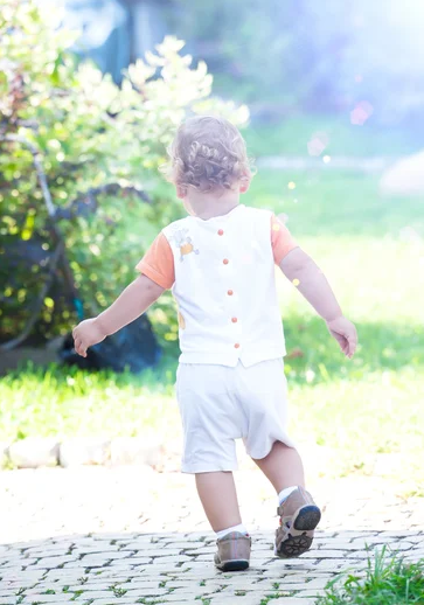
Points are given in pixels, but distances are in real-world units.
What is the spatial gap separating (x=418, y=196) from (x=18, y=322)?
16521 millimetres

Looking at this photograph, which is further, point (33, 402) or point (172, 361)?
point (172, 361)

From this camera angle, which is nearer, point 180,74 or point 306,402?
point 306,402

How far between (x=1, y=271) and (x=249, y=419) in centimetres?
716

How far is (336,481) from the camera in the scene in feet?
29.7

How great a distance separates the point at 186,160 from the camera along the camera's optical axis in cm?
705

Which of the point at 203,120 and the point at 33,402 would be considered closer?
the point at 203,120

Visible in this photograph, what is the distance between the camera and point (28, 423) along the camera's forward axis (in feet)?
35.7

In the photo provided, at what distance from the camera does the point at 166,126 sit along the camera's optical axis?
1456 cm

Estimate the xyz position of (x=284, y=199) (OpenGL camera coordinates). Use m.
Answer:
(0.98, 1.39, -30.51)

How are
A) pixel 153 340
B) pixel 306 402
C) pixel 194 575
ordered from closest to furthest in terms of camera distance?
pixel 194 575, pixel 306 402, pixel 153 340

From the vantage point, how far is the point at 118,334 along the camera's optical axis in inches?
543

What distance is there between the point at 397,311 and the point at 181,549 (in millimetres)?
10100

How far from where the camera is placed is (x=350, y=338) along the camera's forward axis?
22.8 ft

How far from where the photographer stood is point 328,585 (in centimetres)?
578

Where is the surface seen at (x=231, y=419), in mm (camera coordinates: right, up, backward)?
(62, -364, -7001)

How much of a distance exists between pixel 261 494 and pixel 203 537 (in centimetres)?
105

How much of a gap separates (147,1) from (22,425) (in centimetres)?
2873

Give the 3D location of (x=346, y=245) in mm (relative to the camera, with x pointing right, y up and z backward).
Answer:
(1427, 602, -24024)

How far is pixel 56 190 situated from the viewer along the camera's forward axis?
14.4 meters

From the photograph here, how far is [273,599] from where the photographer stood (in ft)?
20.1

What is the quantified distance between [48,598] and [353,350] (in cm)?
125

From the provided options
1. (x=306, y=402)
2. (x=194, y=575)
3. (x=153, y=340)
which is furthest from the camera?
(x=153, y=340)
